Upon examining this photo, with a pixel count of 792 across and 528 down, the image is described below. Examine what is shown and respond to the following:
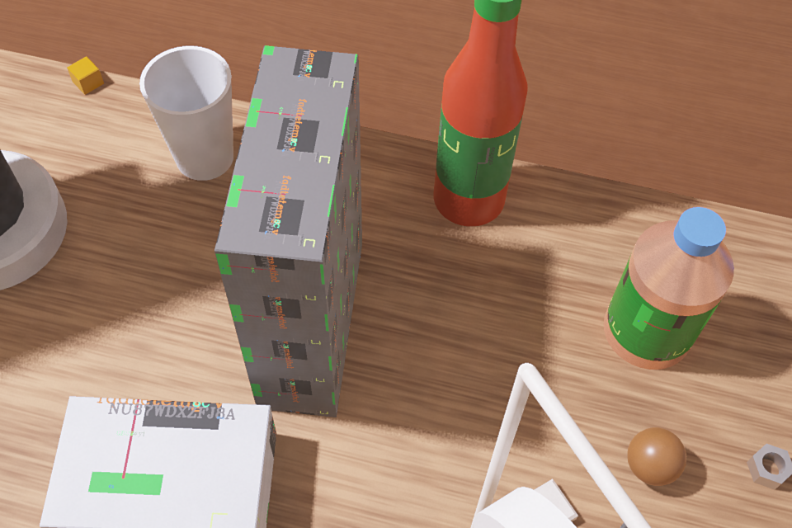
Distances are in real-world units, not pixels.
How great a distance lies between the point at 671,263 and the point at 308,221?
0.255 m

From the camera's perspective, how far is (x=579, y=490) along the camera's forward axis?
678 mm

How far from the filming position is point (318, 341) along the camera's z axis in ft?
1.959

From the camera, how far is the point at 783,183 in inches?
42.91

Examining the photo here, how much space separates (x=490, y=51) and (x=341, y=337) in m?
0.220

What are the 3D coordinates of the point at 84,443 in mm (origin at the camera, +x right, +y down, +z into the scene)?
(-204, 118, 634)

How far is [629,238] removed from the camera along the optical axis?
2.584 feet

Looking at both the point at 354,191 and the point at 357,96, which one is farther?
the point at 354,191

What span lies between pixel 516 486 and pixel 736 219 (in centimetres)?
30.1

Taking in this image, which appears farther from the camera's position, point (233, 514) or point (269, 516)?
point (269, 516)

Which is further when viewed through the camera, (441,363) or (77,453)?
(441,363)

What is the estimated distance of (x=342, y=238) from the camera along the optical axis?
2.008 feet

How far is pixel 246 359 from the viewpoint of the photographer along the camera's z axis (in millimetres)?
632

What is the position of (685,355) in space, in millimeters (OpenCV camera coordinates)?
(220, 69, 733)

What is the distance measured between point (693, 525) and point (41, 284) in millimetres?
517

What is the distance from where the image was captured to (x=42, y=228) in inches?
29.18

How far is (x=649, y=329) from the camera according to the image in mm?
680
